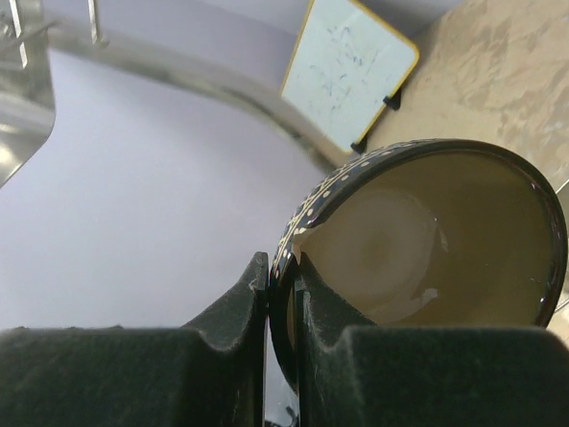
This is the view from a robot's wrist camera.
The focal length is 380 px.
How far is the point at (7, 120) from where the picture was taken? Roughly is fine. Spell it out.
one hundred seventy-two millimetres
How far is the point at (298, 230) from the point at (125, 236)? Roughly is fine. Spell it out.
eight hundred thirty-four millimetres
Say which is more distant from the camera: the point at (351, 322) or the point at (531, 401).
the point at (351, 322)
Tell me how far into the scene the point at (298, 230) sits, measured from the camera. Roughly is fine. Spell it out.
one hundred twenty-one millimetres
State how much farther from the camera the point at (125, 236) is than the point at (406, 335). Roughly is fine. Spell it out.
eight hundred thirty-one millimetres
Find the distance between the point at (203, 246) and the camera. Roughly is fine. Spell it out.
eight hundred eighty-six millimetres
Straight-line distance, the point at (7, 120) to the point at (531, 401)? Roughly is fine. Spell it out.
two hundred thirteen millimetres
